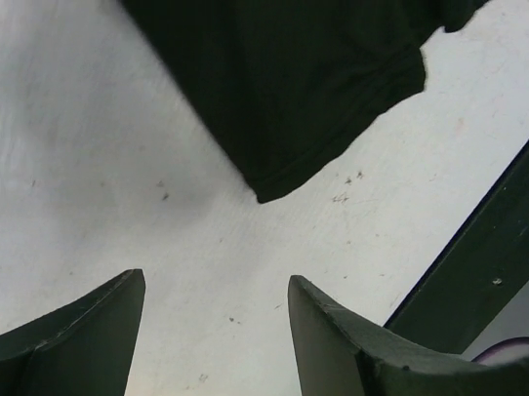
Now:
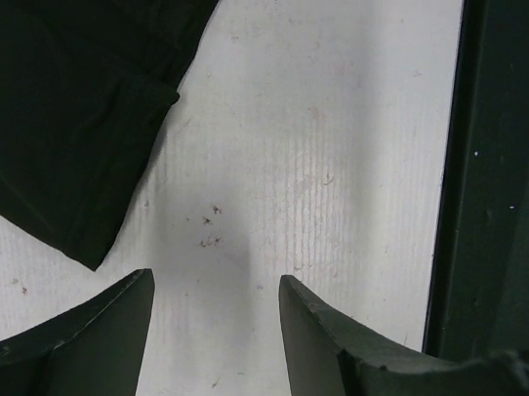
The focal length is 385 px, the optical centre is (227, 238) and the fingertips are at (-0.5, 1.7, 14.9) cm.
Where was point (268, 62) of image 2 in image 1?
[464, 68]
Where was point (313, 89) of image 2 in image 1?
[471, 105]
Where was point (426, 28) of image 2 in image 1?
out of view
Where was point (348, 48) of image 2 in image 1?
[507, 83]
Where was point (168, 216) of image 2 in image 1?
[326, 167]
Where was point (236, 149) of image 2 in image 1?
[401, 131]
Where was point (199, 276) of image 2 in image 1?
[317, 223]
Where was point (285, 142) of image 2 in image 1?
[430, 139]
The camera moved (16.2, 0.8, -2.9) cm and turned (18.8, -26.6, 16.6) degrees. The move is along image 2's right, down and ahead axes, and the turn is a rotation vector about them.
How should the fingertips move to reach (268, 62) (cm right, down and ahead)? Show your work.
Match in image 1: (464, 68)
Lens distortion: small
Corrected for the turn = (464, 68) rotated by (-18.8, 26.6, -16.6) degrees = (687, 52)
Parallax in x = 687 - 268 = 419 px
Pixels from centre = 687 - 227 = 460 px
Depth = (focal length * move right - pixels from centre * move ahead) / parallax = (385 * 16.2 - 460 * (-2.9)) / 419 = (6237 - (-1334)) / 419 = 7571 / 419 = 18.1 cm
Right of the camera = (x - centre x) * depth / focal length = (268 - 227) * 18.1 / 385 = 1.9 cm
Down from the camera = (y - centre y) * depth / focal length = (62 - 238) * 18.1 / 385 = -8.3 cm
From the fingertips = (right, down, depth) - fingertips = (1.9, -8.3, 18.1) - (-0.5, 1.7, 14.9) = (2.4, -10.0, 3.2) cm
Would closing now pinch that exact spot? no
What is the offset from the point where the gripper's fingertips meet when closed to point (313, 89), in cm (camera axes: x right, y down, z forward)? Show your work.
Match in image 1: (471, 105)
Lens distortion: small
Corrected for the turn = (471, 105) rotated by (-18.8, 26.6, -16.6) degrees = (732, 84)
Parallax in x = 732 - 313 = 419 px
Pixels from centre = 732 - 227 = 505 px
Depth = (focal length * move right - pixels from centre * move ahead) / parallax = (385 * 16.2 - 505 * (-2.9)) / 419 = (6237 - (-1464.5)) / 419 = 7701.5 / 419 = 18.4 cm
Right of the camera = (x - centre x) * depth / focal length = (313 - 227) * 18.4 / 385 = 4.1 cm
Down from the camera = (y - centre y) * depth / focal length = (89 - 238) * 18.4 / 385 = -7.1 cm
From the fingertips = (right, down, depth) - fingertips = (4.1, -7.1, 18.4) - (-0.5, 1.7, 14.9) = (4.6, -8.8, 3.5) cm
Would closing now pinch that exact spot? no
